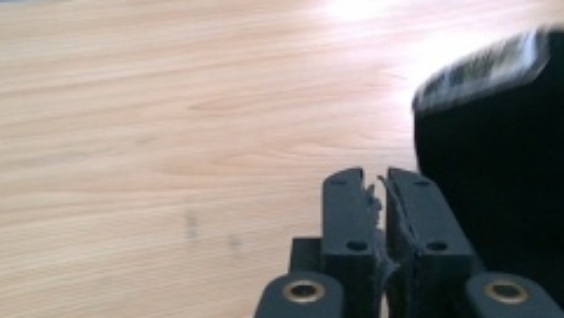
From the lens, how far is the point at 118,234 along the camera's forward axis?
10.41 inches

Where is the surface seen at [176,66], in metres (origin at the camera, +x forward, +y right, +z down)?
(0.376, -0.075, -0.066)

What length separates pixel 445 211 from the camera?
0.087 m

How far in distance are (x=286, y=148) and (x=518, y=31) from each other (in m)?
0.243

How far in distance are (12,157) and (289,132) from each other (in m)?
0.163

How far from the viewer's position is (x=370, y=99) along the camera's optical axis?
346 millimetres

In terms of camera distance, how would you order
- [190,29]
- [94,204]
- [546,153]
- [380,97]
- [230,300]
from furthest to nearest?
[190,29] > [380,97] > [94,204] > [230,300] > [546,153]

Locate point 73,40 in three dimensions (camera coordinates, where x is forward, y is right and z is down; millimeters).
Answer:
(401, -157, -89)

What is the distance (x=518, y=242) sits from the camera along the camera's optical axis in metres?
0.098

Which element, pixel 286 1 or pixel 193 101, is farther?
pixel 286 1

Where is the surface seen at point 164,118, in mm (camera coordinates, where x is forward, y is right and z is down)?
(333, -74, -26)

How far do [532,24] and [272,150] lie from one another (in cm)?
27.1

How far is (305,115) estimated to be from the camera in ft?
1.095

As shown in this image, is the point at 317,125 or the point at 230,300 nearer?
the point at 230,300

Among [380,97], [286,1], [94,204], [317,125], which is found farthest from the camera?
[286,1]

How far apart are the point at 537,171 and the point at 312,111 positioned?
9.80 inches

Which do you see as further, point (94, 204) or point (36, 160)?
point (36, 160)

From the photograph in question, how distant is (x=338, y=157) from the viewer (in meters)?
0.305

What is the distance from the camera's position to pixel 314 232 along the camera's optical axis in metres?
0.264

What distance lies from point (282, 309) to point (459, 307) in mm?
25

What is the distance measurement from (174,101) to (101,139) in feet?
0.175

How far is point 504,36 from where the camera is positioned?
40.8cm

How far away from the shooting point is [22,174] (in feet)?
0.977
